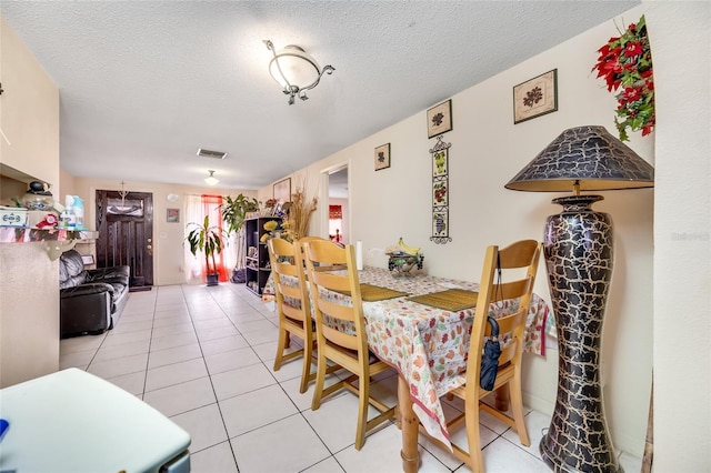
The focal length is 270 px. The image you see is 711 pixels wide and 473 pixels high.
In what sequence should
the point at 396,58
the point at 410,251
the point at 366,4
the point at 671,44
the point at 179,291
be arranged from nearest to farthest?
the point at 671,44 < the point at 366,4 < the point at 396,58 < the point at 410,251 < the point at 179,291

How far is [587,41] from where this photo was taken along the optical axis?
4.95ft

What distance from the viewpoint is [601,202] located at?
4.81 ft

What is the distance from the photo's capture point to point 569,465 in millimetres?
1190

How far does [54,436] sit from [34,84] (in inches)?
92.1

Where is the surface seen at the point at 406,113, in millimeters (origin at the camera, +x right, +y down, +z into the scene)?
(480, -1165, 2533)

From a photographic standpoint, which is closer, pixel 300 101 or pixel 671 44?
pixel 671 44

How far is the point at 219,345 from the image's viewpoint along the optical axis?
2.70 meters

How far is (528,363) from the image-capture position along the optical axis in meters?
1.76

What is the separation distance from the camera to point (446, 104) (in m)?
2.23

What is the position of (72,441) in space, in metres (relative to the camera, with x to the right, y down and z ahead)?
(-0.52, 0.37, 0.49)

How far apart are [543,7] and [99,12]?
2.25 m

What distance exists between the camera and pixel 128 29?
4.81ft

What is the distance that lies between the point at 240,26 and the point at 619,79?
1.78m

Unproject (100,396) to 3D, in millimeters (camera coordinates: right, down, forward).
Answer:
(-585, 368, 612)

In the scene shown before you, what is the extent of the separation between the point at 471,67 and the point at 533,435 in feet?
7.58

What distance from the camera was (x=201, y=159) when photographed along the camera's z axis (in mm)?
3953

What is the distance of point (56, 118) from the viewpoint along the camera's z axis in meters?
2.01

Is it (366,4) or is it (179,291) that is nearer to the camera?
(366,4)

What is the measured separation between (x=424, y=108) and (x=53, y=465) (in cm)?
275

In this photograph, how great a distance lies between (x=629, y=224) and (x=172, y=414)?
2816 mm

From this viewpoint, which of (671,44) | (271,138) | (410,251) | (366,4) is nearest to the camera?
(671,44)

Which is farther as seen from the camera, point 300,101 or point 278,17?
point 300,101
